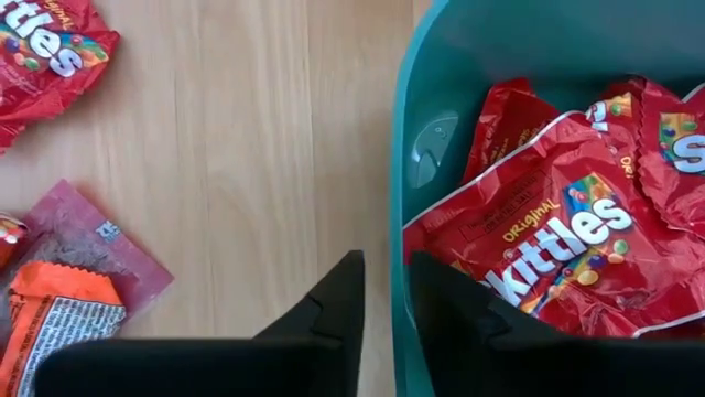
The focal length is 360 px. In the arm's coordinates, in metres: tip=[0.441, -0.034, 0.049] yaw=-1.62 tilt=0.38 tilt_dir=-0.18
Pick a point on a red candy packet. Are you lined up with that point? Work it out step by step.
Red candy packet: at (57, 39)
Where the gripper would land: (371, 244)
Gap right in the image ≈ -0.124 m
Gap up in the image ≈ 0.081 m
Image right, in the arm's axes = (cos(yaw), sin(yaw)) = (cos(-1.62), sin(-1.62)) = (-0.049, -0.999)
Image up, in the arm's axes = (-sin(yaw), cos(yaw)) = (0.999, -0.049)
Move = gap right × image right + gap up × image up = -0.124 × (-0.049, -0.999) + 0.081 × (0.999, -0.049) = (0.087, 0.120) m
Target = tip + move = (0.441, -0.034) + (0.087, 0.120) = (0.528, 0.086) m
Length of the move = √(0.087² + 0.120²) = 0.148 m
Lined up (within 0.02 m)? 0.148 ≥ 0.02, so no
